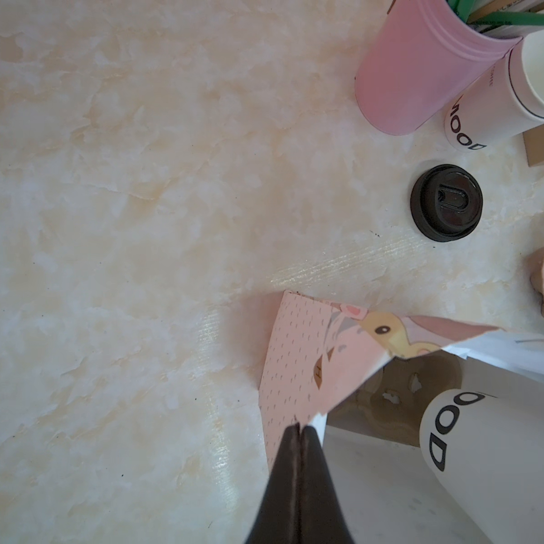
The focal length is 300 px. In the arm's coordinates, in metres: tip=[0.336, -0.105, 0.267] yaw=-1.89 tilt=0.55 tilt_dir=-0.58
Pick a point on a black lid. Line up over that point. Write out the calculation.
Black lid: pixel (446, 191)
Spot straight below the gripper: (260, 328)
Offset right in the image ~ 0.223 m
Offset up in the image ~ 0.152 m
Image right, in the arm's axes = (cos(yaw), sin(yaw)) = (cos(-1.89), sin(-1.89)) = (-0.314, -0.949)
Image up, in the arm's axes = (-sin(yaw), cos(yaw)) = (0.949, -0.314)
Move = offset right * image right + offset up * image up = 0.223 * (-0.314, -0.949) + 0.152 * (0.949, -0.314) = (0.074, -0.259) m
Target = tip + move = (0.336, -0.105) + (0.074, -0.259) = (0.410, -0.364) m
Length of the move = sqrt(0.074**2 + (-0.259)**2) = 0.269 m
Lined up before moving (within 0.02 m)? 0.269 >= 0.02, so no
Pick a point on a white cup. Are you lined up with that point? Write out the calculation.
White cup: pixel (540, 84)
Spot straight below the gripper: (260, 328)
Offset right in the image ~ 0.248 m
Offset up in the image ~ 0.217 m
Image right, in the arm's axes = (cos(yaw), sin(yaw)) = (cos(-1.89), sin(-1.89)) = (-0.314, -0.949)
Image up, in the arm's axes = (-sin(yaw), cos(yaw)) = (0.949, -0.314)
Move = offset right * image right + offset up * image up = 0.248 * (-0.314, -0.949) + 0.217 * (0.949, -0.314) = (0.128, -0.303) m
Target = tip + move = (0.336, -0.105) + (0.128, -0.303) = (0.464, -0.408) m
Length of the move = sqrt(0.128**2 + (-0.303)**2) = 0.329 m
Lined up (within 0.02 m)? 0.329 >= 0.02, so no
